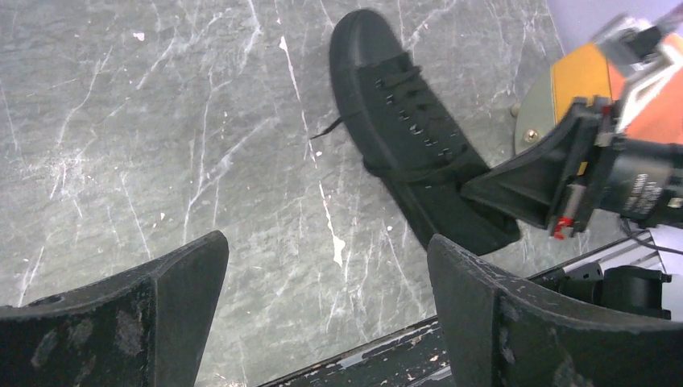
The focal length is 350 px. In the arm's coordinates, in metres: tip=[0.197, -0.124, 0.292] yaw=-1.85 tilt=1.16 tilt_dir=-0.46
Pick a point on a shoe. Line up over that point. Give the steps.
Shoe: pixel (403, 121)
Spot straight below the gripper: (243, 264)
Error right in the image ≈ 0.105 m
Error up in the image ≈ 0.116 m
Image right, in the arm's axes = (cos(yaw), sin(yaw)) = (cos(-1.85), sin(-1.85)) = (-0.276, -0.961)
Image up, in the arm's axes = (-sin(yaw), cos(yaw)) = (0.961, -0.276)
Move = error right × image right + error up × image up = 0.105 × (-0.276, -0.961) + 0.116 × (0.961, -0.276) = (0.082, -0.133) m
Goal = tip + move = (0.197, -0.124) + (0.082, -0.133) = (0.279, -0.257) m
Distance to move = √(0.082² + (-0.133)²) = 0.156 m
Lined up to begin with (within 0.02 m)? 0.156 ≥ 0.02, so no
